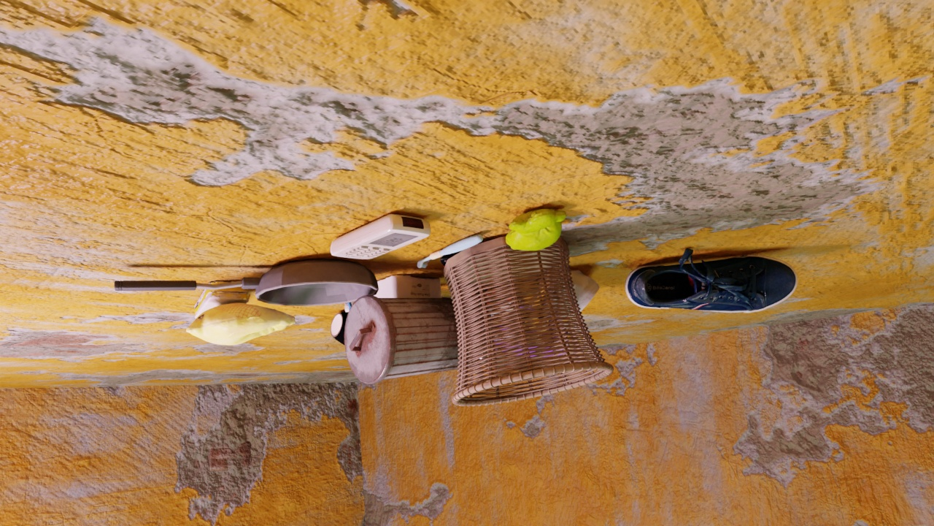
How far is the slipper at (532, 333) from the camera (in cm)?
119.2
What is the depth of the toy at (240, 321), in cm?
102.9
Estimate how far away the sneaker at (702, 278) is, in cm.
115.3
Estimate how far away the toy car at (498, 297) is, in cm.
124.4
